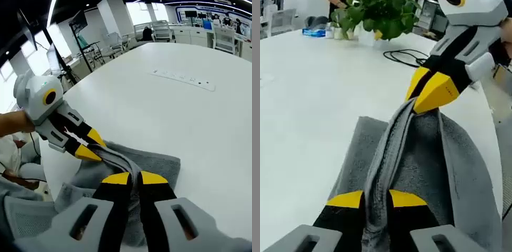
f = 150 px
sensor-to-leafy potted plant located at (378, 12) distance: 47.1 centimetres
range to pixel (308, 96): 27.3 centimetres
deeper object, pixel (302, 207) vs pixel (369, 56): pixel (369, 56)
